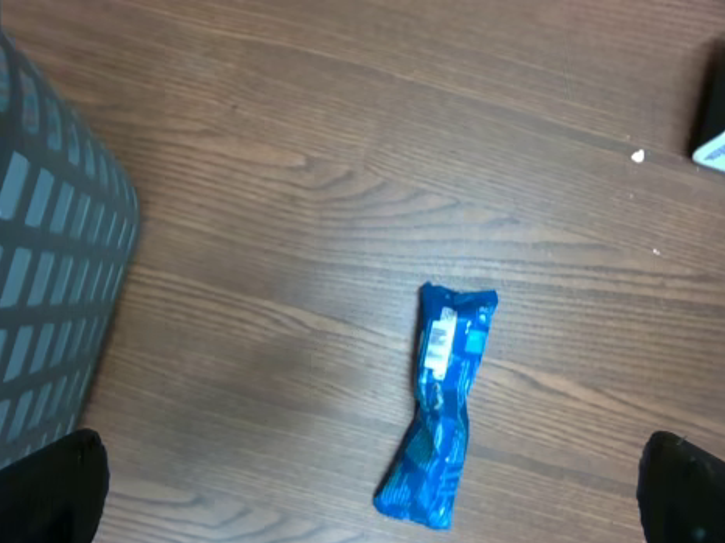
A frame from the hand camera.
Move the end effector until it points at the blue packet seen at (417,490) — how far in each direction, sideways and vertical? Tell me briefly.
Answer:
Shift it 3.9 cm to the right and 23.8 cm down.
Would the hand remain short of the blue packet following a 10 cm forward move along its axis?
Answer:
yes
